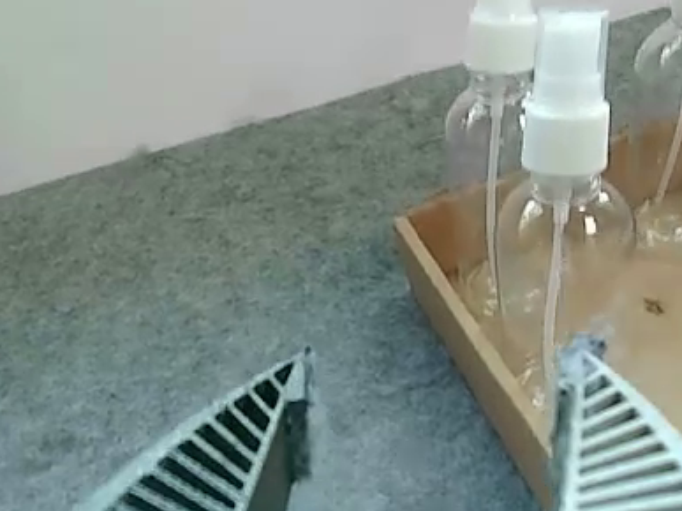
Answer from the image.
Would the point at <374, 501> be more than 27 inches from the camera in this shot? No.
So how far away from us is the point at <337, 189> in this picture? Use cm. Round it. 41 centimeters.
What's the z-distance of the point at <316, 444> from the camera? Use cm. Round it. 30 centimeters.
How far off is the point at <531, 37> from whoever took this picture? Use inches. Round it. 10 inches.
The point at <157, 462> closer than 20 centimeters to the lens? Yes.
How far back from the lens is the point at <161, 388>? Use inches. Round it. 13 inches.
